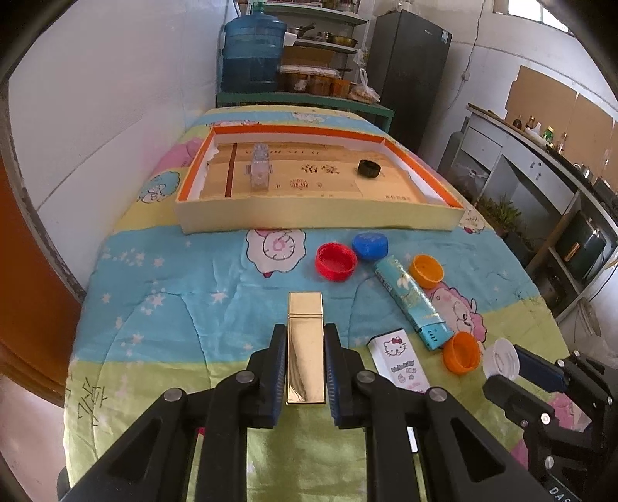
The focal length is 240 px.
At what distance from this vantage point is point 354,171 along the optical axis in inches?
11.60

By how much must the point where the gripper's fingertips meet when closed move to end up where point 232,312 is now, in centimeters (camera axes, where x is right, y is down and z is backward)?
(-4.6, -0.8, -1.3)

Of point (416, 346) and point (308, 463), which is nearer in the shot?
point (308, 463)

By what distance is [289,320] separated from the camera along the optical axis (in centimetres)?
11.9

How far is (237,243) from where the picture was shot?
182 mm

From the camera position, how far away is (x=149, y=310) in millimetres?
134

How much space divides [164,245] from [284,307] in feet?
0.377

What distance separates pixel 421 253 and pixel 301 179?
0.156 metres

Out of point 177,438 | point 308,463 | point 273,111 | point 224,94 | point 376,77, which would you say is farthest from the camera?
point 376,77

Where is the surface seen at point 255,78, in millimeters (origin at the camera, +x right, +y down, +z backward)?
(-213, -805, -741)

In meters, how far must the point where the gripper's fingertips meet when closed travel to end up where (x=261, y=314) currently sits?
0.033

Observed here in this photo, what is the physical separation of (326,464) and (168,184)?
303 millimetres

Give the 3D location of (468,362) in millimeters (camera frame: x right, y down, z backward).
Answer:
(118, 67, -134)

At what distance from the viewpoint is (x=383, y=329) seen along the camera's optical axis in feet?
0.494

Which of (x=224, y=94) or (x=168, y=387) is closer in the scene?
(x=168, y=387)

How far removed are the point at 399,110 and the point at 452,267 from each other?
6.949 ft

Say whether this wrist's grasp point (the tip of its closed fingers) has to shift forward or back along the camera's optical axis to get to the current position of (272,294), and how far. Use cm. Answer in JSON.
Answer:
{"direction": "forward", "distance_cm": 2.7}

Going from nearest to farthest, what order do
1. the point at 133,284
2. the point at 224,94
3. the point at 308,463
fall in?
the point at 308,463, the point at 133,284, the point at 224,94

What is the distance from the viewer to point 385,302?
166mm

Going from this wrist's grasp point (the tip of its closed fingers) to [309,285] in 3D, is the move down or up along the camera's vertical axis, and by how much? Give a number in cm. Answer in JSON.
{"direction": "up", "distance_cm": 2.4}

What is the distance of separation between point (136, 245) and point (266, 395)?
175 millimetres

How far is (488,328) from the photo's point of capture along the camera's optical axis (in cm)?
16.1

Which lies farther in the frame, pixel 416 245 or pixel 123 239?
pixel 416 245

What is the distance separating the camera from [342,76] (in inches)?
62.33

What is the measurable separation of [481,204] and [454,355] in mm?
1398

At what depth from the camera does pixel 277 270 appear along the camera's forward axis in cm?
17.2

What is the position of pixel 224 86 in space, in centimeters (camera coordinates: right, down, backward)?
(-34.6, -78.3, -74.6)
